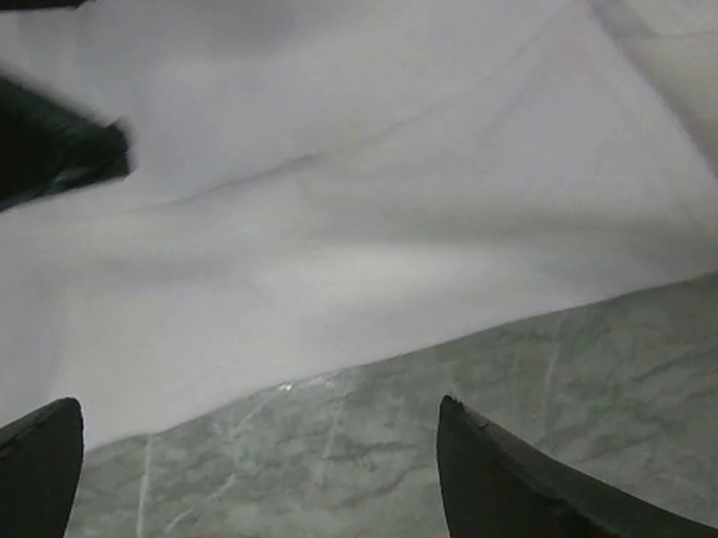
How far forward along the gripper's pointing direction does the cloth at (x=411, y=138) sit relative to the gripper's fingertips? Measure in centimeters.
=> 11.1 cm
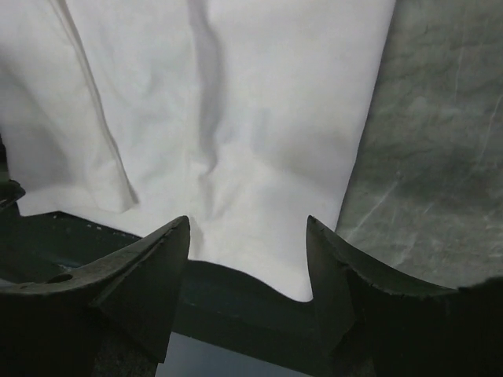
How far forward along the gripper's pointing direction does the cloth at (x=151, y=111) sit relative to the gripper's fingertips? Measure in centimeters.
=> 8.8 cm
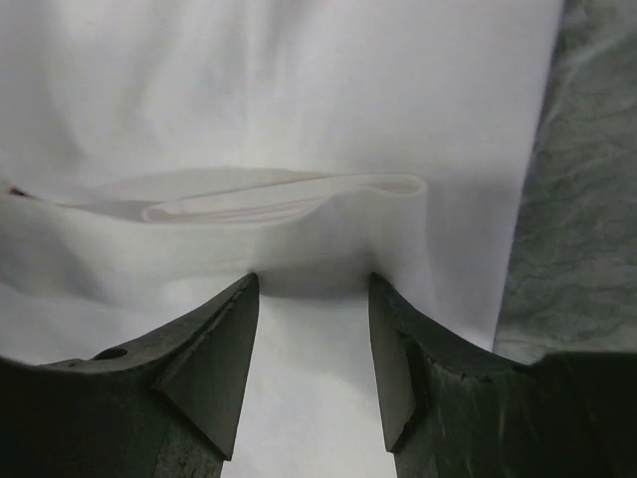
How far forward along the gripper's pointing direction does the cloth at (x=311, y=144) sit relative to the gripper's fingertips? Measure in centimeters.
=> 3.0 cm
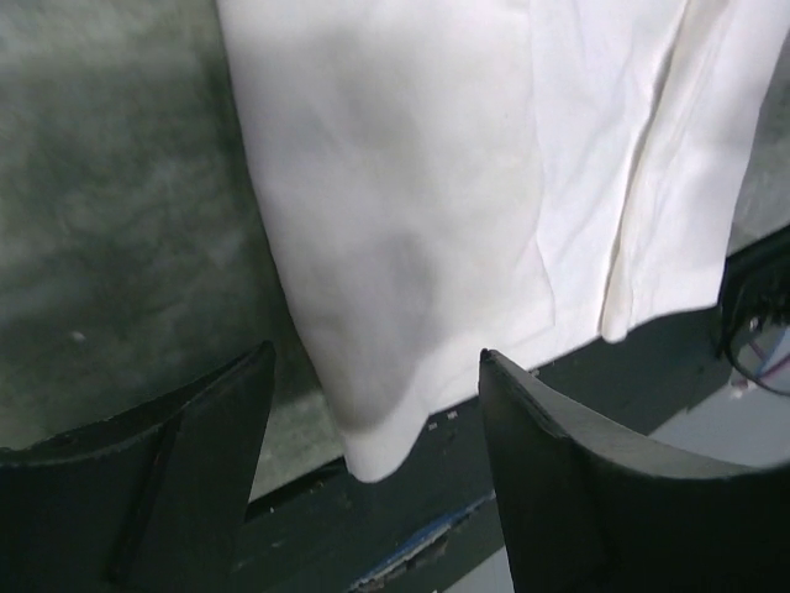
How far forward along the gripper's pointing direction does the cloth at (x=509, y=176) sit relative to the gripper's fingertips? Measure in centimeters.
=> 6.9 cm
